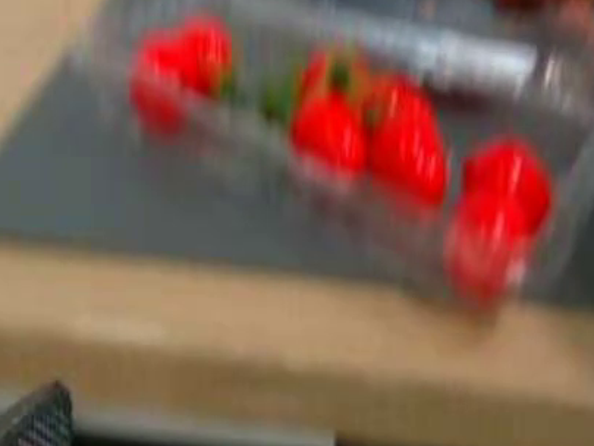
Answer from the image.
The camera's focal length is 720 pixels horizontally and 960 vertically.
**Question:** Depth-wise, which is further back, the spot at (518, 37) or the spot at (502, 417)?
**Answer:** Farther: the spot at (518, 37)

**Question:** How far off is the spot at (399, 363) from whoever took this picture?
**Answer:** Depth: 213 mm.

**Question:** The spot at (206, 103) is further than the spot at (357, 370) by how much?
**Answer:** Depth difference is 69 mm.

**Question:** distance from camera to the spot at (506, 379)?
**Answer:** 211 mm.

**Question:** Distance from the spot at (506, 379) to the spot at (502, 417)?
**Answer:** It's about 9 mm.

